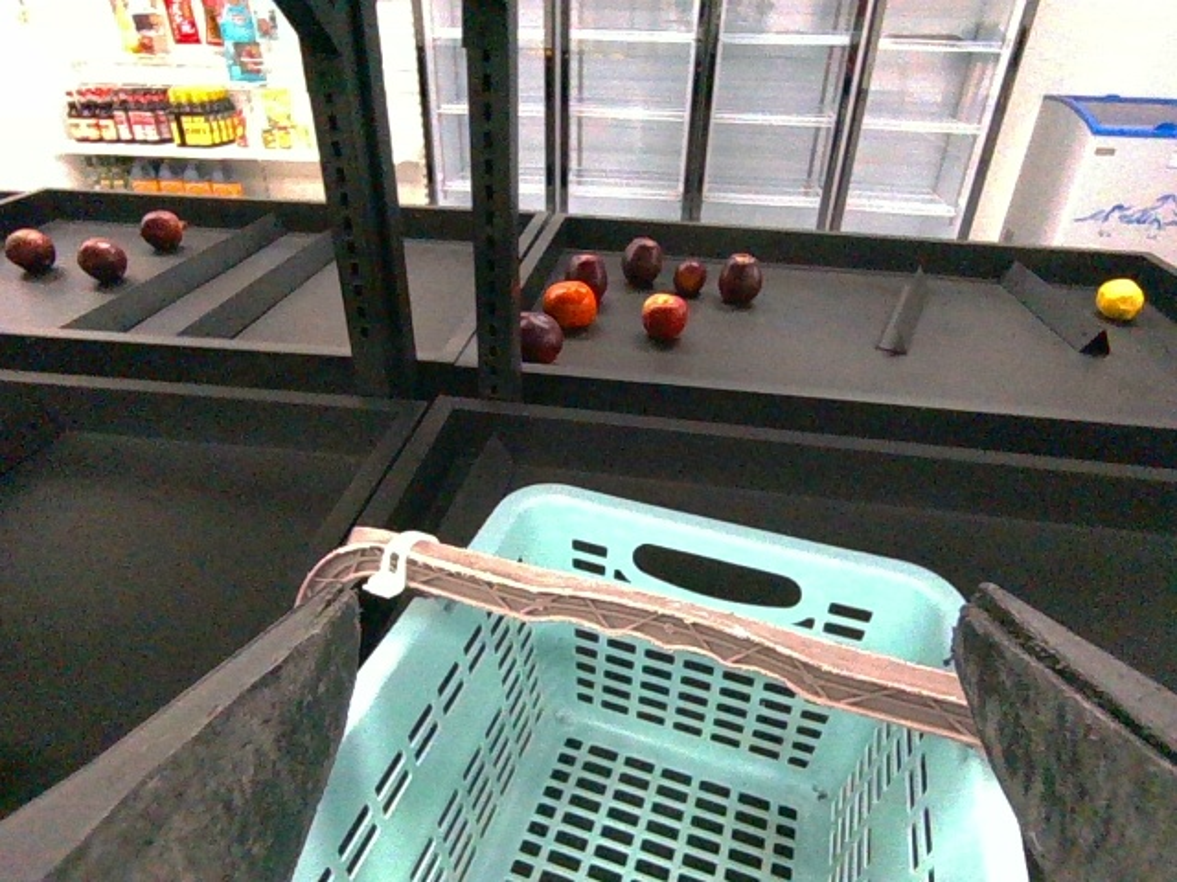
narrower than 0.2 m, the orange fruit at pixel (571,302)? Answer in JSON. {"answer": true}
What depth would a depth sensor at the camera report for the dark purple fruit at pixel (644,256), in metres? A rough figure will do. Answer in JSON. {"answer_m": 1.5}
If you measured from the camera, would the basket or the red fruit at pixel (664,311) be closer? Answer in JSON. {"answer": "basket"}
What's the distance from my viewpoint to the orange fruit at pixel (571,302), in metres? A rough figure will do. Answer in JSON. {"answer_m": 1.2}
